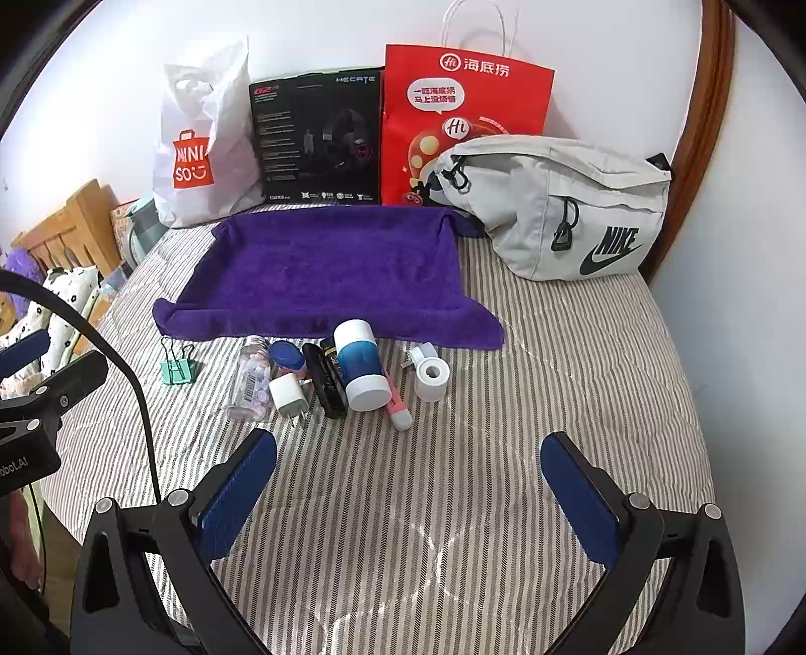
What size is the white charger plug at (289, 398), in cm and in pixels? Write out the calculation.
Actual span ≈ 3.7 cm
Edge pixels: (280, 376), (296, 416)
Span in pixels = √((296 − 280)² + (416 − 376)²) = 43 px
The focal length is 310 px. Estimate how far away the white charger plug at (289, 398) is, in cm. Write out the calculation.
Distance from the camera = focal length × actual span ÷ span in pixels = 310 × 3.7 ÷ 43 = 26.7 cm
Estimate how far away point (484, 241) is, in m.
0.433
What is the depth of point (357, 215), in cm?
41.0
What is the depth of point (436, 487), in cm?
22.7
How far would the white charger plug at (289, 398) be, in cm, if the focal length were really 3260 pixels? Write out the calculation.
Distance from the camera = focal length × actual span ÷ span in pixels = 3260 × 3.7 ÷ 43 = 280.5 cm
